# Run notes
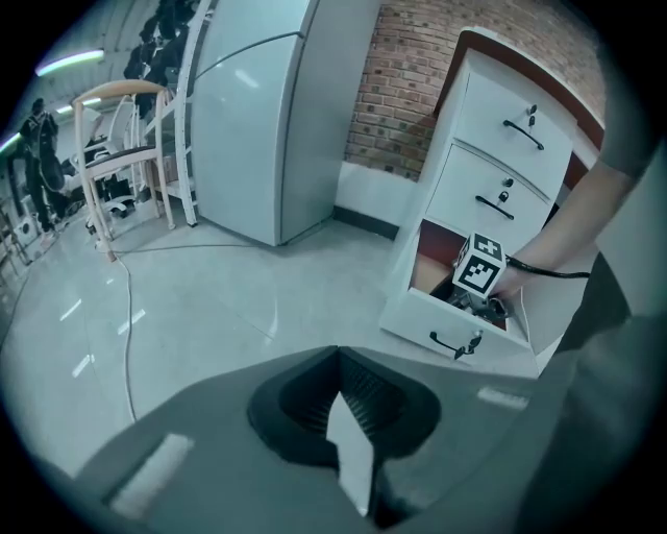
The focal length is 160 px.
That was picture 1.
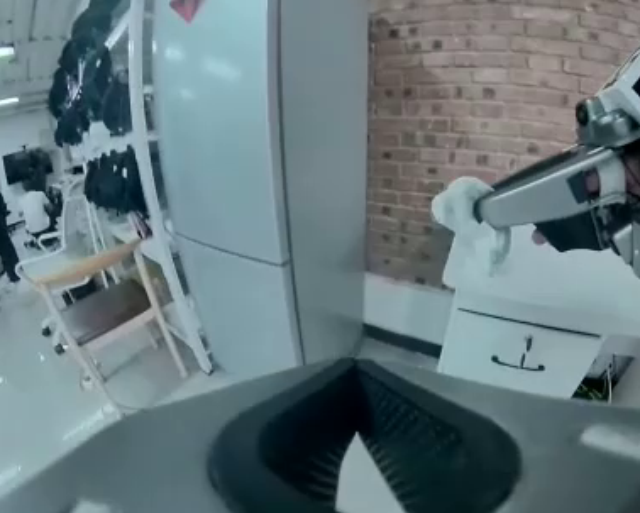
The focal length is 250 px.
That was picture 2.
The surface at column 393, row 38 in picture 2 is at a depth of 73.3 cm.
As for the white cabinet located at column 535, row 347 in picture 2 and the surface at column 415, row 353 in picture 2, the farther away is the surface at column 415, row 353 in picture 2.
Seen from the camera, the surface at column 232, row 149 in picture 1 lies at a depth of 37.3 cm.
